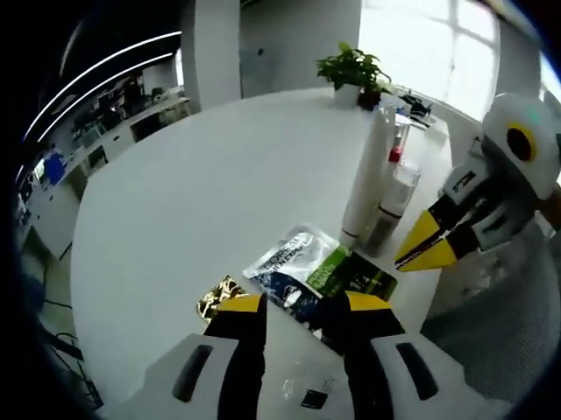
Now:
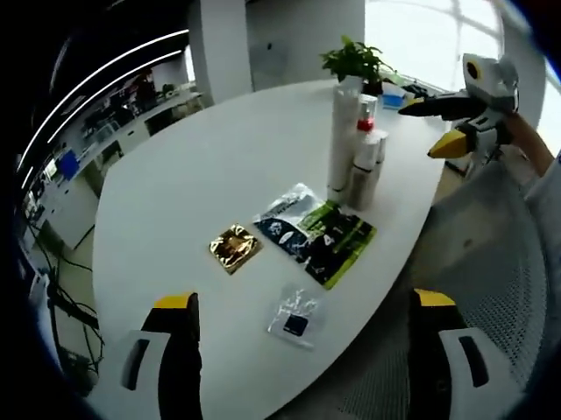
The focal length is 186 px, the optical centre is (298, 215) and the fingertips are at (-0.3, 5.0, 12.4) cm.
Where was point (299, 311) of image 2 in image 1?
[317, 387]
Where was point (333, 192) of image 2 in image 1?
[348, 237]
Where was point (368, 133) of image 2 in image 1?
[398, 166]
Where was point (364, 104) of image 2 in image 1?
[396, 127]
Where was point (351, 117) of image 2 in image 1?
[385, 148]
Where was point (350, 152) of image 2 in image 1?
[377, 192]
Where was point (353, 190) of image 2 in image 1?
[374, 236]
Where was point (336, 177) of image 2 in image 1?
[355, 221]
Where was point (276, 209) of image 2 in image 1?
[277, 259]
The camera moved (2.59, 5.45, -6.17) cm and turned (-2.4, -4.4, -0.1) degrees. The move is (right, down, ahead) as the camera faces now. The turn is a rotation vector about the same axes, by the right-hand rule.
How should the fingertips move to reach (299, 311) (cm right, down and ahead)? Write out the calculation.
Same point in image 1: (317, 387)
Lens distortion: too large to triangulate
Estimated depth: about 19.2 cm
Right of the camera: about 0.1 cm
Down from the camera: about 10.9 cm
Offset = (right, down, depth) - fingertips = (0.1, 10.9, 19.2) - (-0.3, 5.0, 12.4) = (0.4, 5.9, 6.8) cm
Between the fingers? no
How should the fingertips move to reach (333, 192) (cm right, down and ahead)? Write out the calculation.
Same point in image 1: (348, 237)
Lens distortion: small
Without the rotation = (348, 237) rotated by (2.4, 4.4, 0.1) degrees = (363, 230)
Shift in y = 230 - 192 = 38 px
Pixels from centre = 230 - 215 = 15 px
Depth = (focal length * move down - pixels from centre * move ahead) / shift = (186 * 5.45 - 15 * (-6.17)) / 38 = (1013.7 - (-92.55)) / 38 = 1106.25 / 38 = 29.1 cm
Right of the camera = (x - centre x) * depth / focal length = (333 - 298) * 29.1 / 186 = 5.5 cm
Down from the camera = (y - centre y) * depth / focal length = (192 - 215) * 29.1 / 186 = -3.6 cm
Offset = (right, down, depth) - fingertips = (5.5, -3.6, 29.1) - (-0.3, 5.0, 12.4) = (5.8, -8.6, 16.7) cm
Between the fingers? no
